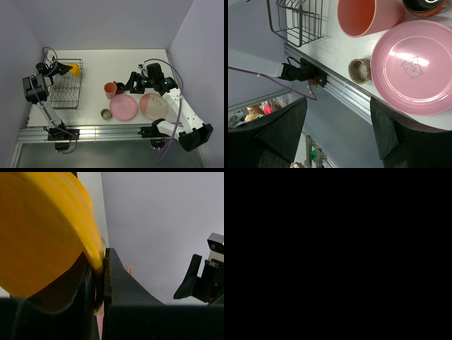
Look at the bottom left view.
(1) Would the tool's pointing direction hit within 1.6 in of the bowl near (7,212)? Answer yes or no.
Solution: No.
